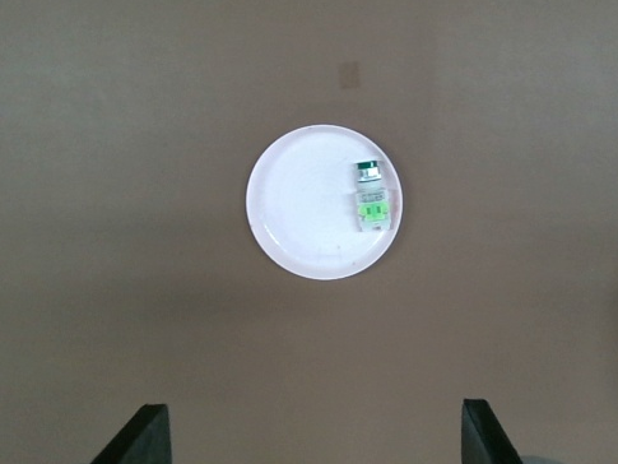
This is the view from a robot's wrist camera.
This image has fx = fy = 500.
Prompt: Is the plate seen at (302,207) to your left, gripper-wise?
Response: Yes.

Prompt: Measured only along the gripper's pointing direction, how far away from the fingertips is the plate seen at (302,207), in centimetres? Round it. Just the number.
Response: 44

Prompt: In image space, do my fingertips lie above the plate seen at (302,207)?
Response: No.

